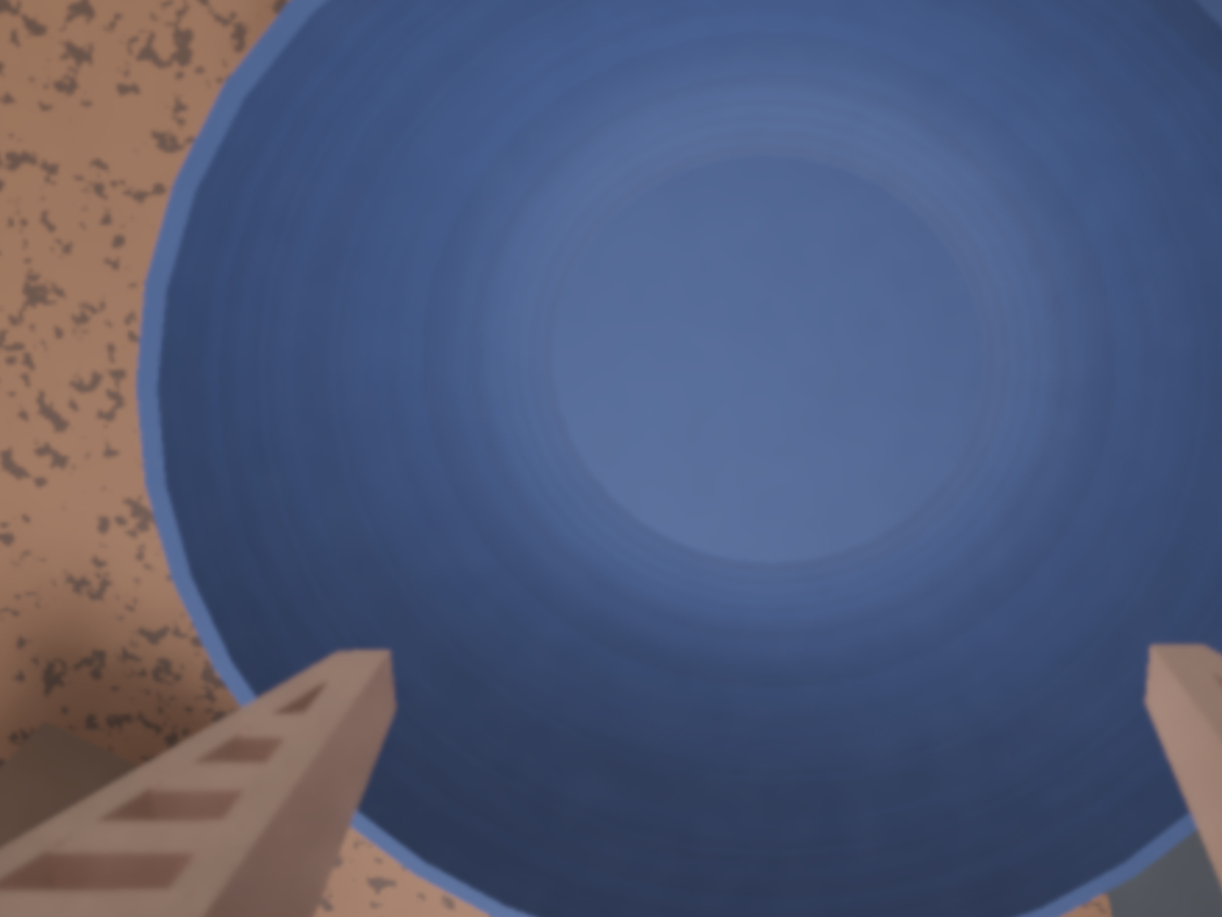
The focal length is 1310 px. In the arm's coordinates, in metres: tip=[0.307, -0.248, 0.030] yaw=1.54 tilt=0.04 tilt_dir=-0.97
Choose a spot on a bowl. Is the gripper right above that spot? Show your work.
Bowl: pixel (767, 382)
Where the gripper would land: (789, 308)
Gap right in the image: about -0.004 m
Gap up in the image: about -0.013 m
Image right, in the arm's axes = (cos(yaw), sin(yaw)) = (cos(1.54), sin(1.54)) = (0.031, 1.000)
Image up, in the arm's axes = (-sin(yaw), cos(yaw)) = (-1.000, 0.031)
Move = gap right * image right + gap up * image up = -0.004 * (0.031, 1.000) + (-0.013) * (-1.000, 0.031) = (0.013, -0.004) m
Goal = tip + move = (0.307, -0.248) + (0.013, -0.004) = (0.320, -0.252) m
Length of the move = sqrt(0.013^2 + (-0.004)^2) = 0.014 m
Lined up (within 0.02 m)? 0.014 < 0.02, so yes
